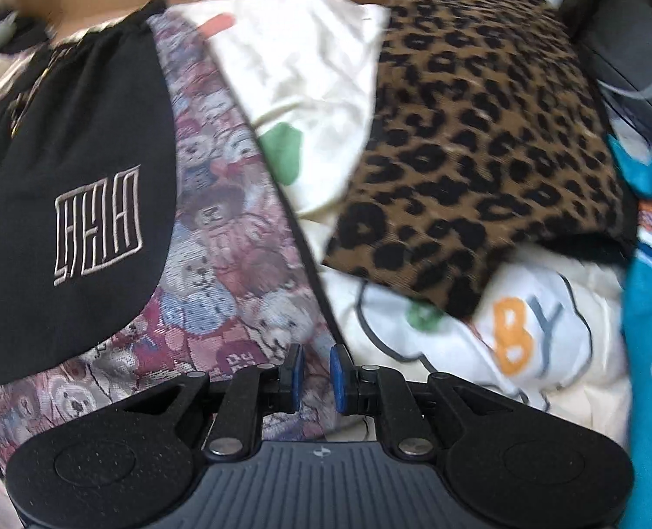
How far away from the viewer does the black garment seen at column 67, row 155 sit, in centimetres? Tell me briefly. Looks like 21.2 centimeters.
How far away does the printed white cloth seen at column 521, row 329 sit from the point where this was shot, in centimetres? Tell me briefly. Maybe 16.4 centimeters.
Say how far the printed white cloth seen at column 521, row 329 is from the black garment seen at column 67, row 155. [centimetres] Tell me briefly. Just about 38.4 centimeters.
